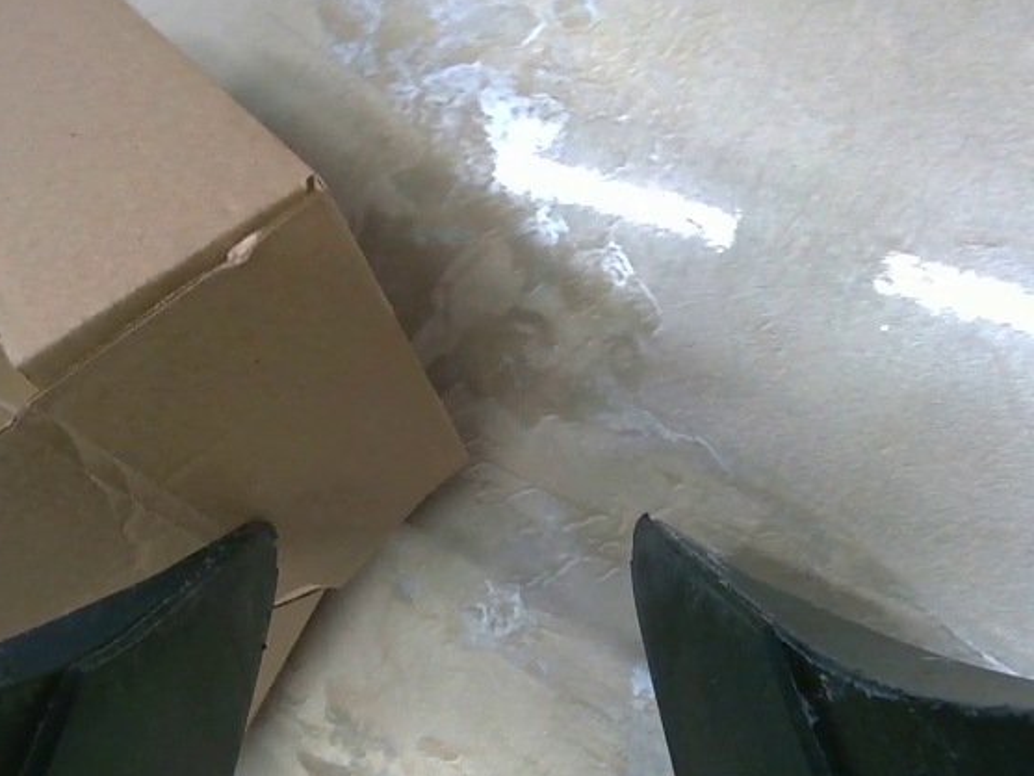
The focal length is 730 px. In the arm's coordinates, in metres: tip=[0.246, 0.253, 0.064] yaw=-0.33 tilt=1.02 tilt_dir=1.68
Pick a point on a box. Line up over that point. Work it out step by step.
Box: at (193, 370)
Spot straight below the gripper: (560, 516)
Gap right in the picture ≈ -0.011 m
Gap up in the picture ≈ 0.029 m
Picture right, in the arm's axes = (cos(yaw), sin(yaw)) = (cos(-0.33), sin(-0.33)) = (0.946, -0.324)
Picture up, in the arm's axes = (-sin(yaw), cos(yaw)) = (0.324, 0.946)
Move = gap right × picture right + gap up × picture up = -0.011 × (0.946, -0.324) + 0.029 × (0.324, 0.946) = (-0.001, 0.031) m
New position = tip + move = (0.246, 0.253) + (-0.001, 0.031) = (0.245, 0.284) m
Distance to move = √((-0.001)² + 0.031²) = 0.031 m
Lined up before the move (within 0.02 m)? 0.031 ≥ 0.02, so no
